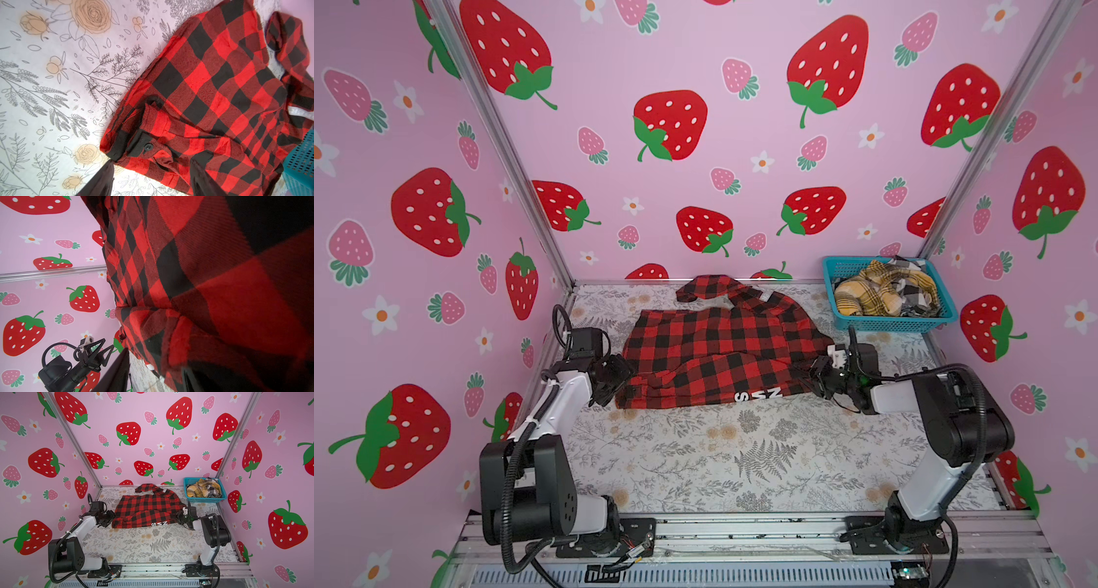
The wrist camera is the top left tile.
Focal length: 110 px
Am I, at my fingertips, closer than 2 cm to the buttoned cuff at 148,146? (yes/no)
no

